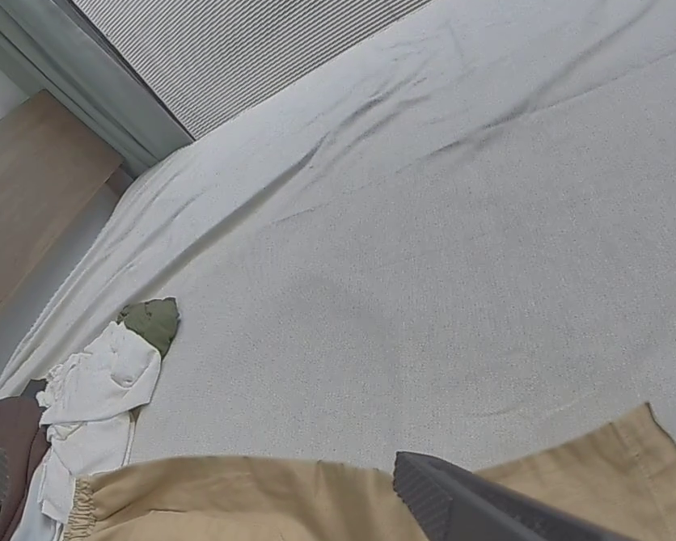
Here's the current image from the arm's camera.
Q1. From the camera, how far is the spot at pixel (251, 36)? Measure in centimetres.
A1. 112.3 centimetres from the camera.

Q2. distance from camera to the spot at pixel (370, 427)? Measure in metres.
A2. 0.297 metres.

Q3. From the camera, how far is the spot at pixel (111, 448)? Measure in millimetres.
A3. Close to 386 millimetres.

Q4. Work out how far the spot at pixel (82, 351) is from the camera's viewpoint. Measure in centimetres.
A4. Depth: 59.8 centimetres.

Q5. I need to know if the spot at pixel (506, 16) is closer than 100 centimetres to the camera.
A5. Yes

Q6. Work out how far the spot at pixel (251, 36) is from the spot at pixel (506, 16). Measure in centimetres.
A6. Looks like 77.1 centimetres.

